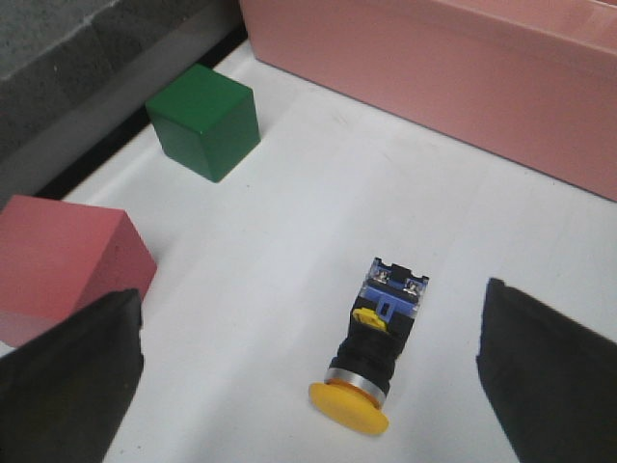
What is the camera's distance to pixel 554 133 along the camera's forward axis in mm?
283

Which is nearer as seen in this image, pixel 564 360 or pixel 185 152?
pixel 564 360

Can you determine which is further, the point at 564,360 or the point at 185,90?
the point at 185,90

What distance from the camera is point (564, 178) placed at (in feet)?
0.999

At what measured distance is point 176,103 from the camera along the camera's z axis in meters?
0.298

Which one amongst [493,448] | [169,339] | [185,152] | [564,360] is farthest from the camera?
[185,152]

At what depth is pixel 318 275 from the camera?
0.279m

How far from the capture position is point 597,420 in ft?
0.223

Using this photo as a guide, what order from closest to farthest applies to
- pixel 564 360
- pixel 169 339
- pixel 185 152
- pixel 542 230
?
pixel 564 360 → pixel 169 339 → pixel 542 230 → pixel 185 152

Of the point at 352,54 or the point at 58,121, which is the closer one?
the point at 58,121

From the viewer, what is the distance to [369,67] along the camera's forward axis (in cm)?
32.6

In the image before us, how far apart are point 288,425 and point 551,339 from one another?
0.183 meters

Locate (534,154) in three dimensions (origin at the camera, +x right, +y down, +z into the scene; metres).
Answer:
(0.143, -0.035, 0.303)

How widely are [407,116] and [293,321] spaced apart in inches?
6.76

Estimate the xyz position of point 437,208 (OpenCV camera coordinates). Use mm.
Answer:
(82, -1, 303)

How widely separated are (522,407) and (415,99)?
0.876 feet

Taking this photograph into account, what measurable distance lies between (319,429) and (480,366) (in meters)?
0.154

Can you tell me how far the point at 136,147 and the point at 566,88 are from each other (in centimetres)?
27.7

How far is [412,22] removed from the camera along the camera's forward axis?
0.280m

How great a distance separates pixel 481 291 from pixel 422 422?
0.264 feet

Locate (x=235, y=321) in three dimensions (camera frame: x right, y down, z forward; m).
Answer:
(-0.041, 0.062, 0.264)

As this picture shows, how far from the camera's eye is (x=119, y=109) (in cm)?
31.1

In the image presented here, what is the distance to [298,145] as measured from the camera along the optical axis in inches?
13.40
